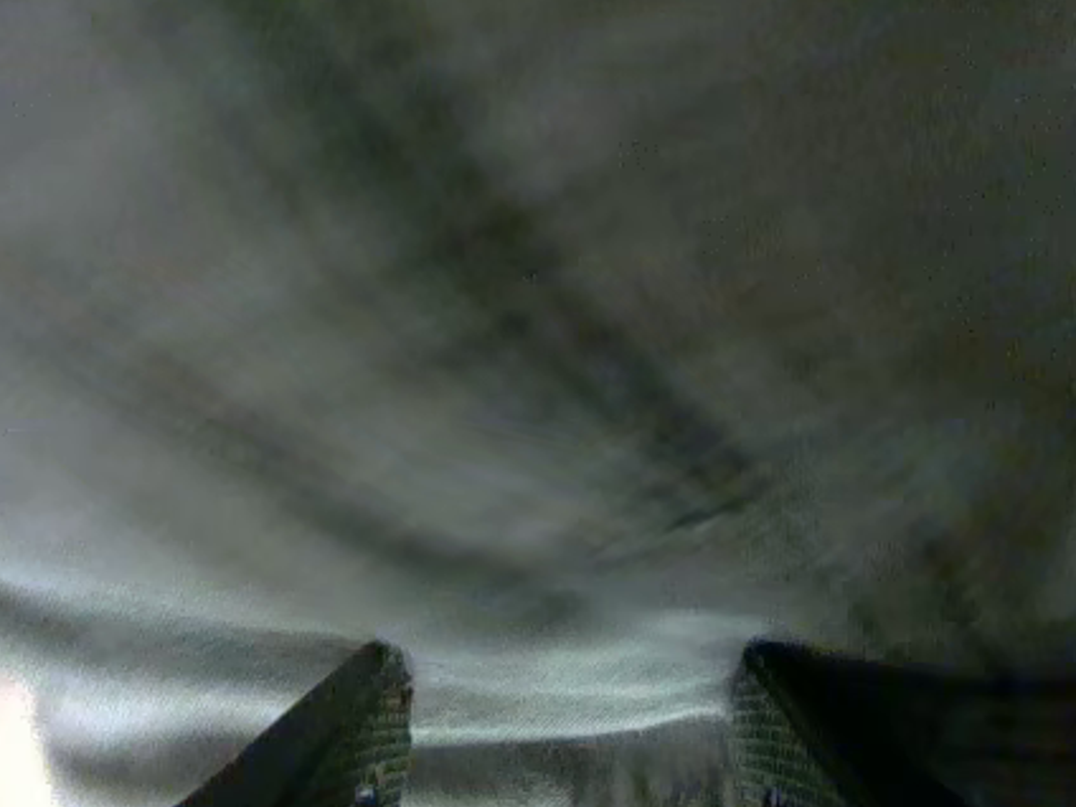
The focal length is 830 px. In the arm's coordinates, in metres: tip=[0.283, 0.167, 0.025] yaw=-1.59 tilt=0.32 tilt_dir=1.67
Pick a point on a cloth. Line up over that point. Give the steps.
Cloth: pixel (579, 313)
Where the gripper would land: (593, 632)
Gap right in the image ≈ -0.003 m
Gap up in the image ≈ 0.042 m
Image right, in the arm's axes = (cos(yaw), sin(yaw)) = (cos(-1.59), sin(-1.59)) = (-0.019, -1.000)
Image up, in the arm's axes = (-sin(yaw), cos(yaw)) = (1.000, -0.019)
Move = gap right · image right + gap up · image up = -0.003 · (-0.019, -1.000) + 0.042 · (1.000, -0.019) = (0.042, 0.002) m
New position = tip + move = (0.283, 0.167) + (0.042, 0.002) = (0.325, 0.169) m
Distance to move = √(0.042² + 0.002²) = 0.042 m
Lined up before moving (within 0.02 m)? 0.042 ≥ 0.02, so no
